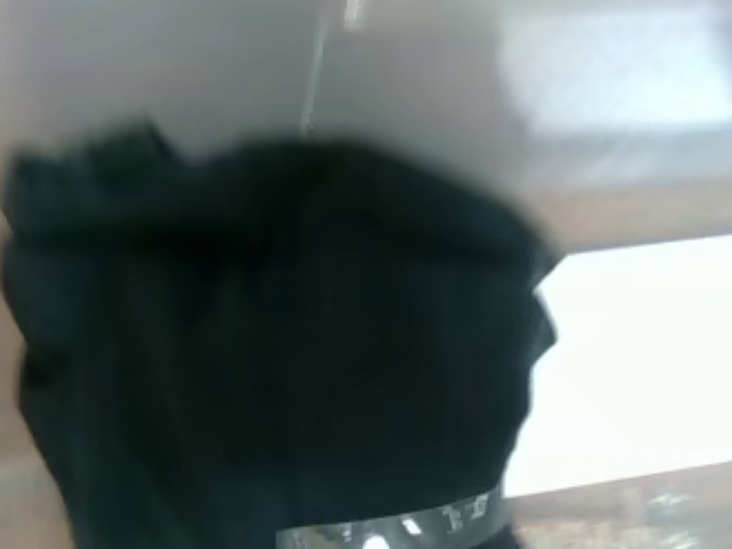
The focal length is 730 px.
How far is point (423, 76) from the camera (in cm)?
23.5
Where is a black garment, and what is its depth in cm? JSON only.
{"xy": [277, 312], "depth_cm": 16.8}
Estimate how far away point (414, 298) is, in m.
0.17
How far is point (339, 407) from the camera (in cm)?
16.5
